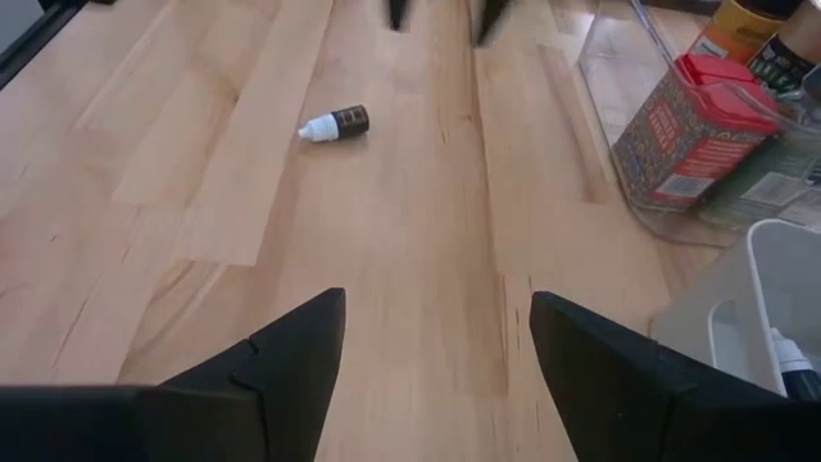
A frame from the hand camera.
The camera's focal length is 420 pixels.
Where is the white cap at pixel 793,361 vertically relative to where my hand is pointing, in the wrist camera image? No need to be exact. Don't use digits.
down by nine centimetres
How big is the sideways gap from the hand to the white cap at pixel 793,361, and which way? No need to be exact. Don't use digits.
right by twenty centimetres
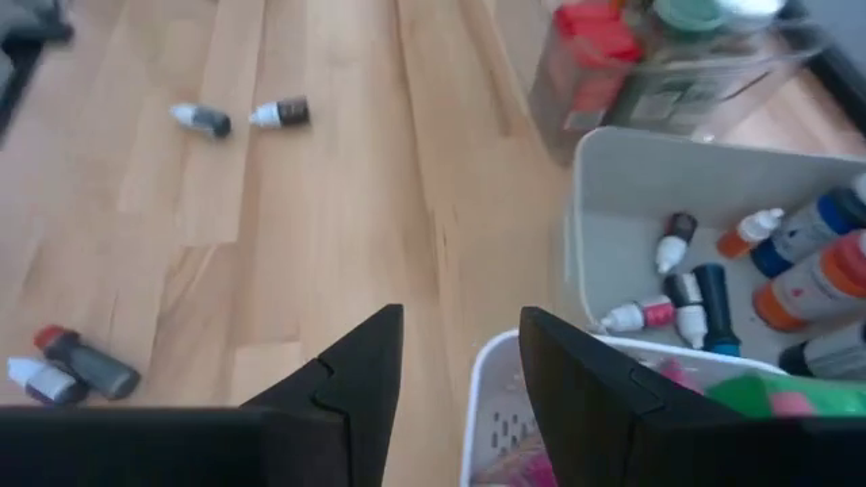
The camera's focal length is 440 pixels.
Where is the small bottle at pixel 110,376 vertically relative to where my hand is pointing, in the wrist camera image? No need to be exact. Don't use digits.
down by ten centimetres
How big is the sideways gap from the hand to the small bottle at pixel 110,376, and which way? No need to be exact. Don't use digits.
left by nineteen centimetres
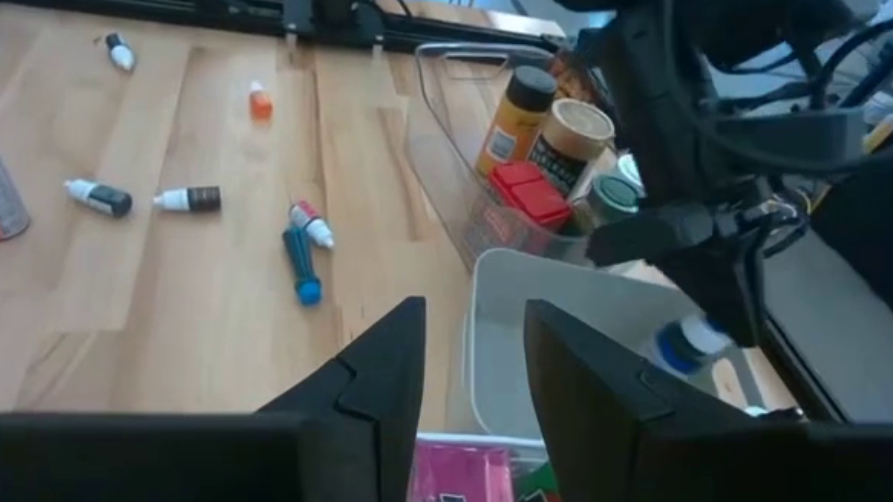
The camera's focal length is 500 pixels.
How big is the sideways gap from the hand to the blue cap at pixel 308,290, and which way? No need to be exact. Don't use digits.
left by eleven centimetres
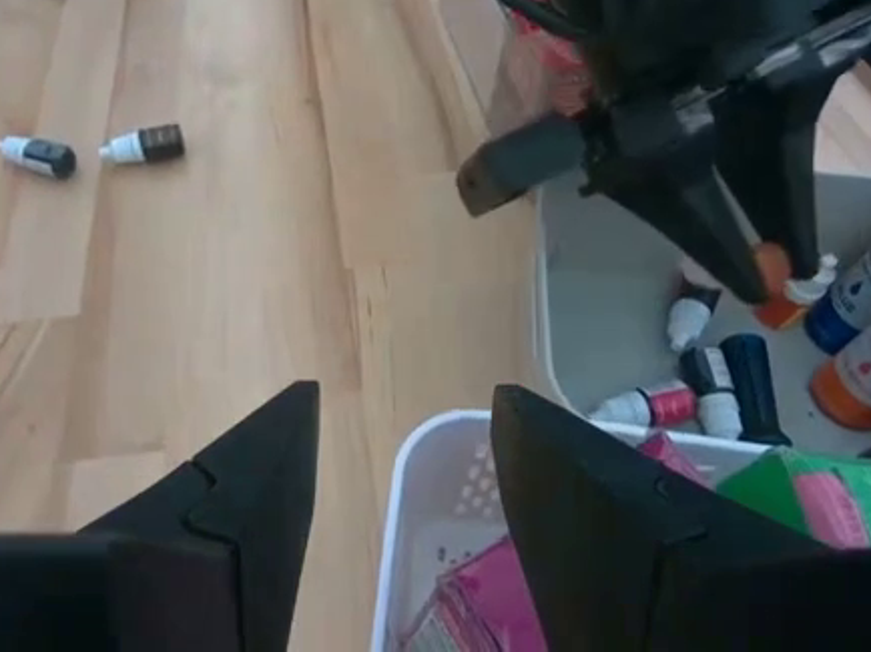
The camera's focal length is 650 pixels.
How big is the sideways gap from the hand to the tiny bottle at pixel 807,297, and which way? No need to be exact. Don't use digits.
right by twenty centimetres
